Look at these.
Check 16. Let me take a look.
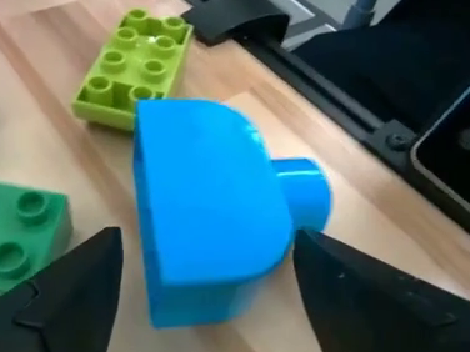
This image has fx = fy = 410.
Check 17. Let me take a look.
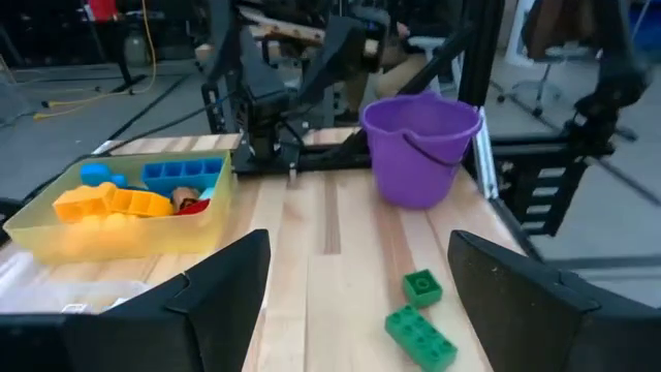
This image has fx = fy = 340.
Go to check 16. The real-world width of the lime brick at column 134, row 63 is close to 32 millimetres.
